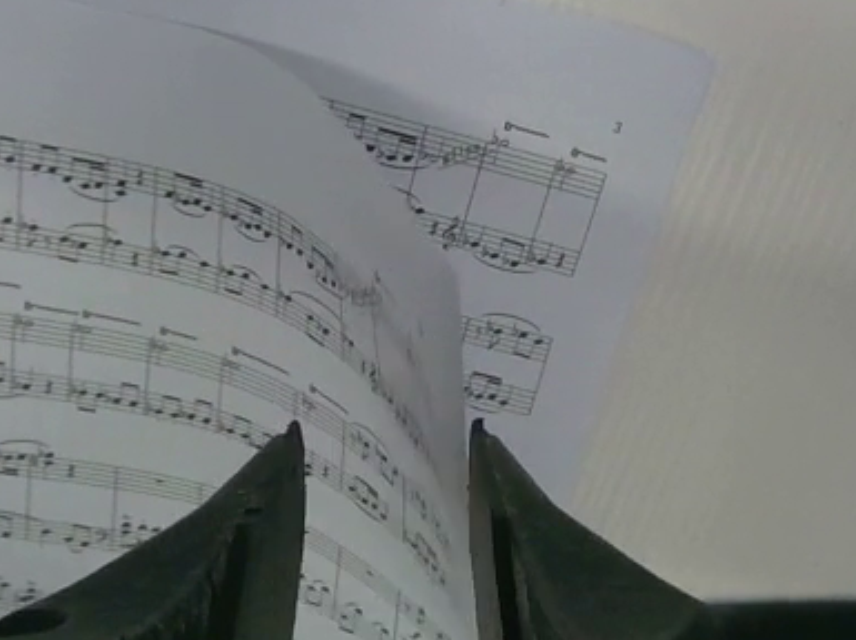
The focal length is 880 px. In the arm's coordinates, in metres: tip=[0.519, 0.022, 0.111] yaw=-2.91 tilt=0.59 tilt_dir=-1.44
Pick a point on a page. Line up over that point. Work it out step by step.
Page: pixel (112, 254)
Spot straight below the gripper: (378, 314)
Error right in the image ≈ -0.068 m
Error up in the image ≈ 0.019 m
Image right, in the arm's axes = (cos(yaw), sin(yaw)) = (cos(-2.91), sin(-2.91)) = (-0.973, -0.230)
Image up, in the arm's axes = (-sin(yaw), cos(yaw)) = (0.230, -0.973)
Move = error right × image right + error up × image up = -0.068 × (-0.973, -0.230) + 0.019 × (0.230, -0.973) = (0.071, -0.003) m
New position = tip + move = (0.519, 0.022) + (0.071, -0.003) = (0.590, 0.019) m
Length of the move = √(0.071² + (-0.003)²) = 0.071 m
Lined up before the move (within 0.02 m)? 0.071 ≥ 0.02, so no
